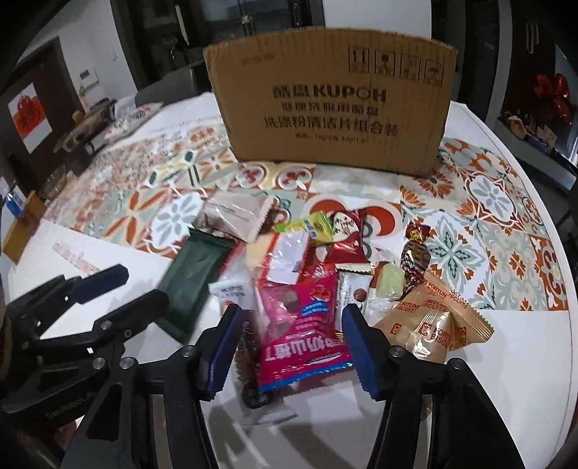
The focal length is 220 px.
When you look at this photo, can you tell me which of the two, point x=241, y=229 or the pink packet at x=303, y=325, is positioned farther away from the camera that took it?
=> point x=241, y=229
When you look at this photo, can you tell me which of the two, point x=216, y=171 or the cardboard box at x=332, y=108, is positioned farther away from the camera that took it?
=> point x=216, y=171
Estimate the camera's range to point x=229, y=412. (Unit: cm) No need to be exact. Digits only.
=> 11
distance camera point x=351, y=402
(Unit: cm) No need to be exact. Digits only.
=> 11
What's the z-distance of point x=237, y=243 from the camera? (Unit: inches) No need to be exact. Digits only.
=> 7
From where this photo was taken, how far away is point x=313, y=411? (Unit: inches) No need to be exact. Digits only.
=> 4
